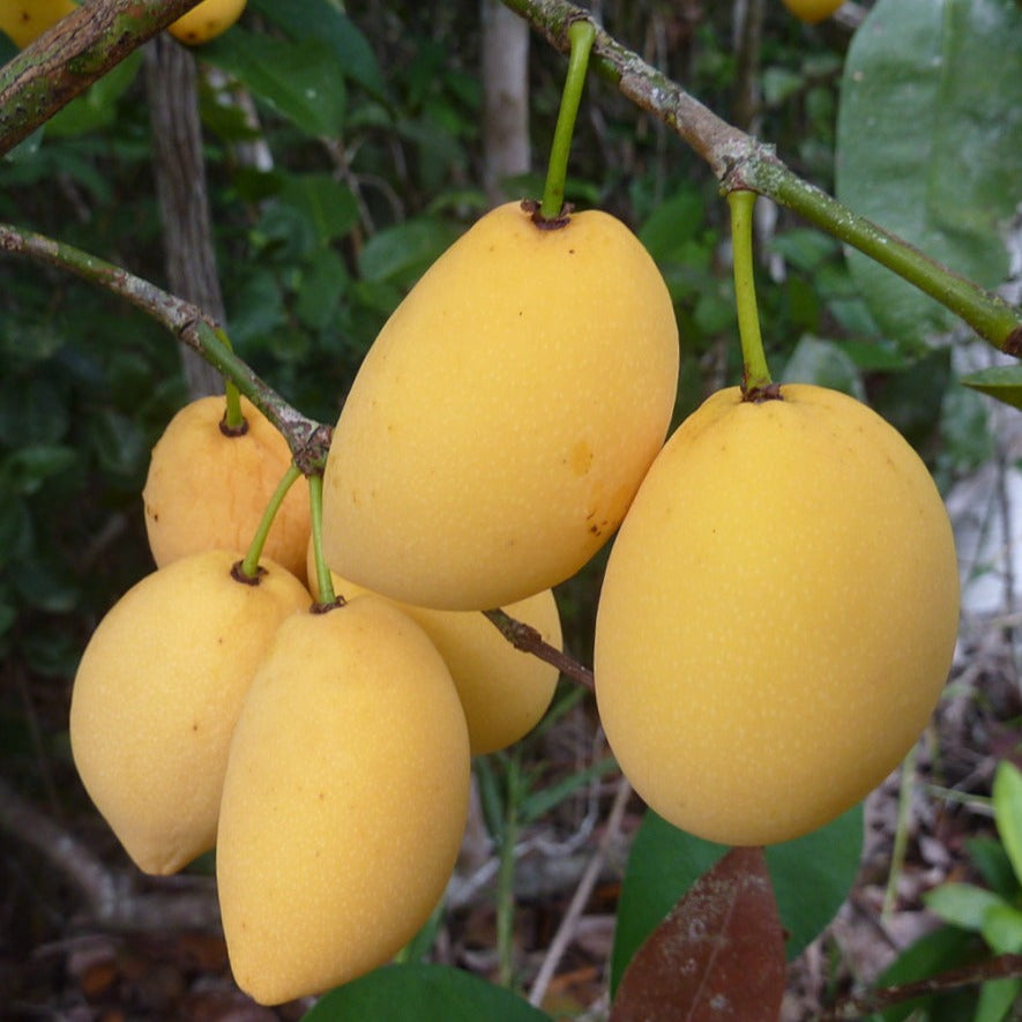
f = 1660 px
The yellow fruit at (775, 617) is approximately 2.0 in in width.
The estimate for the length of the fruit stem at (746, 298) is 1.2 in.
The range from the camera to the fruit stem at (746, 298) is 9.6 in.
